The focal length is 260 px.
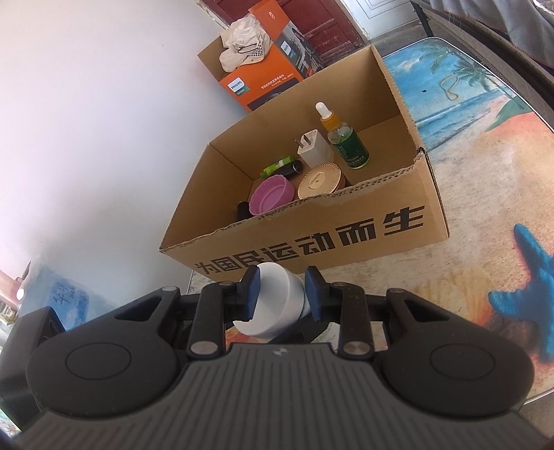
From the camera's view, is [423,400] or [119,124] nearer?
[423,400]

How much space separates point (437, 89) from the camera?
30.3 centimetres

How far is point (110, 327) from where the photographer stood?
0.056 metres

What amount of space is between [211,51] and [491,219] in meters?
1.575

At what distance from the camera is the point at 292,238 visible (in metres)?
0.225

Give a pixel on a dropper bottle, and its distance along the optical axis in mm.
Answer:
(344, 141), 291 mm

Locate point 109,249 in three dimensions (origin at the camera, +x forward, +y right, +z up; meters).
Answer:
(0.780, -0.610, -0.136)

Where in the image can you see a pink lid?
(271, 197)

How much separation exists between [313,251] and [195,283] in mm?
277

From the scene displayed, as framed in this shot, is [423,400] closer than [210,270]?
Yes

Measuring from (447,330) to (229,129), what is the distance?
16.05 inches

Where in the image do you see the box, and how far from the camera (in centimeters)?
(380, 221), 18.6 centimeters

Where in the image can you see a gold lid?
(319, 182)

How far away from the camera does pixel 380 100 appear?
31.7cm

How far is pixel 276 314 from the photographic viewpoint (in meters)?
0.147

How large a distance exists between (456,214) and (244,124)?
0.323 meters

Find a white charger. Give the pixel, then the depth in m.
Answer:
[313, 147], 0.333 m

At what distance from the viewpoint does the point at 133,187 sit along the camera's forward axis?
0.912 meters

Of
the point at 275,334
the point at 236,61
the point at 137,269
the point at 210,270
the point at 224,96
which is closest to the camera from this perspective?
the point at 275,334

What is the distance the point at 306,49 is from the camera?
4.423 ft

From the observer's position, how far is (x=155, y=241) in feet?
3.084

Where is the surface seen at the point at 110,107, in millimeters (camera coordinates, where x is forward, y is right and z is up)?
(878, -731, 451)
